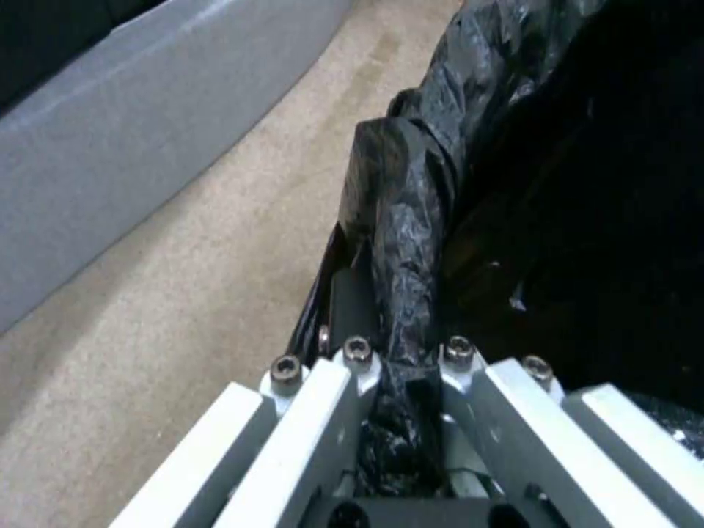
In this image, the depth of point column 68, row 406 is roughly 407 mm.
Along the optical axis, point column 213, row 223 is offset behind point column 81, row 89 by 155 mm.
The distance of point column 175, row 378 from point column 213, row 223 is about 182 mm.
